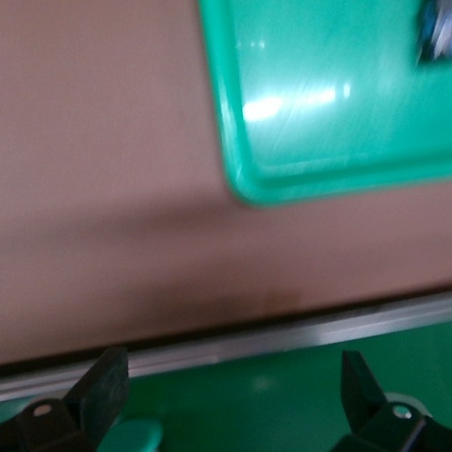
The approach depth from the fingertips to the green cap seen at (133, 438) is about 6.4 centimetres.
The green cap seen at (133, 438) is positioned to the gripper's left.
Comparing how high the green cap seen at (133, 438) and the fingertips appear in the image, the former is lower.
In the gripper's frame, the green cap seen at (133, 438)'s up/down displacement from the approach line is 8.6 centimetres down.
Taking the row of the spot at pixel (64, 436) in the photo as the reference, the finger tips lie above it.
